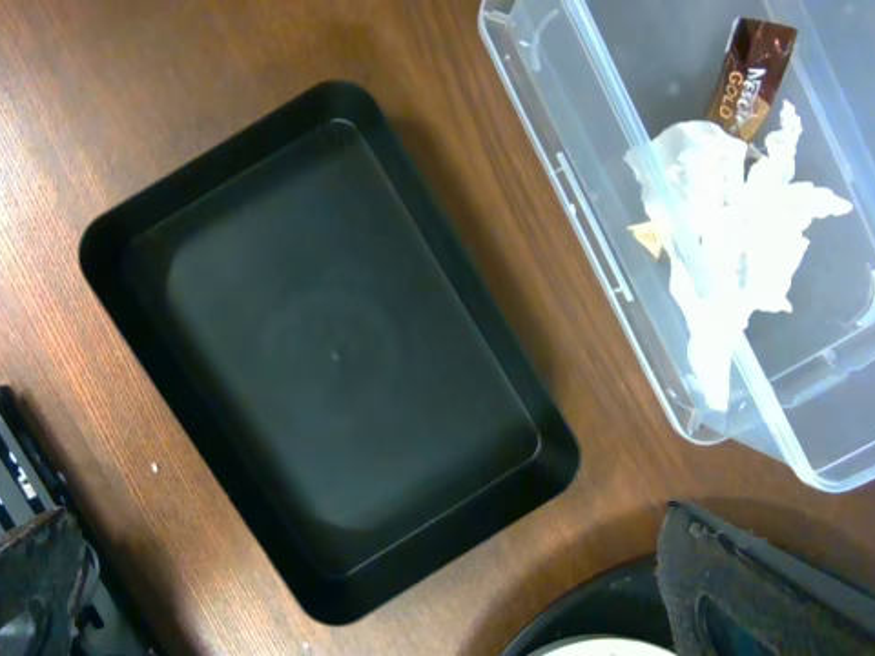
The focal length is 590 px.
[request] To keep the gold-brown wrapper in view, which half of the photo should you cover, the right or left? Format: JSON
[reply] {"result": "left"}
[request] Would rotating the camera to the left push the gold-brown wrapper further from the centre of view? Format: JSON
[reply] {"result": "yes"}
